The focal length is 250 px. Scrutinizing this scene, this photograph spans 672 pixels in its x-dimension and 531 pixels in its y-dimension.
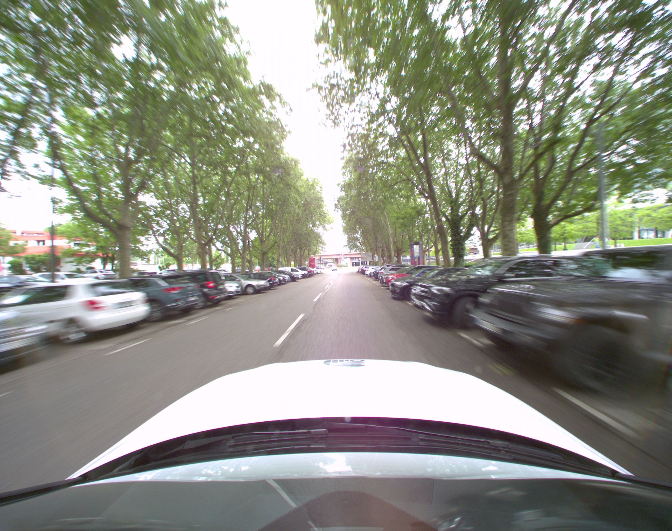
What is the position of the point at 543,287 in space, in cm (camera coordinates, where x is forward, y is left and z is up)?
(351, -284, -32)

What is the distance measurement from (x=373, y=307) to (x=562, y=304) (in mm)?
6104

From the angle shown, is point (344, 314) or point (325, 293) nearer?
point (344, 314)

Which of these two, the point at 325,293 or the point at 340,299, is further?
the point at 325,293

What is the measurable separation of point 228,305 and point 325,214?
158 feet

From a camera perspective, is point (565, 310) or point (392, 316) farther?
point (392, 316)

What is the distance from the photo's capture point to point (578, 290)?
3.23m

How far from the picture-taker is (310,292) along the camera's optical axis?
15497 mm

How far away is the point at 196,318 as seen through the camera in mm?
8542

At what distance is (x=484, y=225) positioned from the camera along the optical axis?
26.0 metres

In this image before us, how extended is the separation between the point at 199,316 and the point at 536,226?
73.2 feet

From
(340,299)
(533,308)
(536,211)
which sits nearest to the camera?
(533,308)

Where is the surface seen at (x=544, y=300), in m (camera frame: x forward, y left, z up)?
(3.27, -2.65, -0.46)

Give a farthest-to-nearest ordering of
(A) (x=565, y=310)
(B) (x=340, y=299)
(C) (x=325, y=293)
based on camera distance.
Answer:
(C) (x=325, y=293) → (B) (x=340, y=299) → (A) (x=565, y=310)

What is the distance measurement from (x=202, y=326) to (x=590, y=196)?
23.4 metres

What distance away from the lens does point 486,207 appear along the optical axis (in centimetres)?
2583

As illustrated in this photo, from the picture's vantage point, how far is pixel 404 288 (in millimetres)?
10791

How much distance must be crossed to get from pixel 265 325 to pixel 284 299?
219 inches

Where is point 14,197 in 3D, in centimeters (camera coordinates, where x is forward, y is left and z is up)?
(1693, 2199, 442)

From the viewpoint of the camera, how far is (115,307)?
640 cm

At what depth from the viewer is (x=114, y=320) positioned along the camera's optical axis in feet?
20.7

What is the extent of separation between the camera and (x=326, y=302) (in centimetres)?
1043

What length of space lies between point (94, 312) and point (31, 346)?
1600 millimetres
